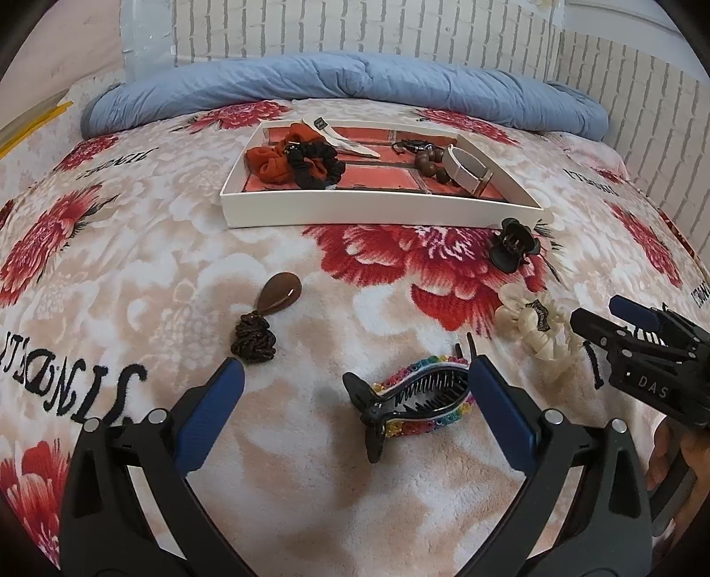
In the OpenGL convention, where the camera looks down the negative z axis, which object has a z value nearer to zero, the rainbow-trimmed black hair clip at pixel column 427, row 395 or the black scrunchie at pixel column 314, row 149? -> the rainbow-trimmed black hair clip
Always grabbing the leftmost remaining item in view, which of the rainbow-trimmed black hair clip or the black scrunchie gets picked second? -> the rainbow-trimmed black hair clip
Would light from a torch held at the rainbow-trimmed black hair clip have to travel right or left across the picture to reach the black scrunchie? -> left
